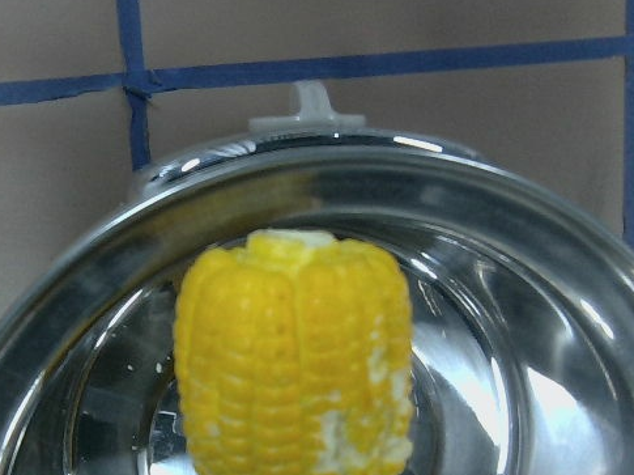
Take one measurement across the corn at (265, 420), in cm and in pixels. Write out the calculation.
Physical span ≈ 4.9 cm
Edge pixels: (184, 420), (409, 420)
Span in the image = 409 − 184 = 225 px
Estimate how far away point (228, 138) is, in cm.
28.0
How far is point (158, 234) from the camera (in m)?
0.159
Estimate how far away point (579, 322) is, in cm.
18.8
